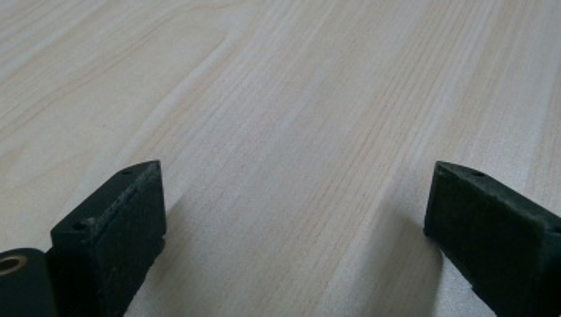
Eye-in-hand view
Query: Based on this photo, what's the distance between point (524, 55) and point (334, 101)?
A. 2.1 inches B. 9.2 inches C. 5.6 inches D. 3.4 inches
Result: D
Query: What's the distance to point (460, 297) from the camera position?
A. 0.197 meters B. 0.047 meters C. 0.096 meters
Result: C
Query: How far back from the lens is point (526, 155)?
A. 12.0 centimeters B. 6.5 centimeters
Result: A
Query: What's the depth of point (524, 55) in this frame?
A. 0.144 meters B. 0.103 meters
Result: A
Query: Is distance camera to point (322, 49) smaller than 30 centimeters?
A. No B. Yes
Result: B
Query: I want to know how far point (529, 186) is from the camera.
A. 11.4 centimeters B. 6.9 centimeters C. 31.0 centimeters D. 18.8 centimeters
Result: A
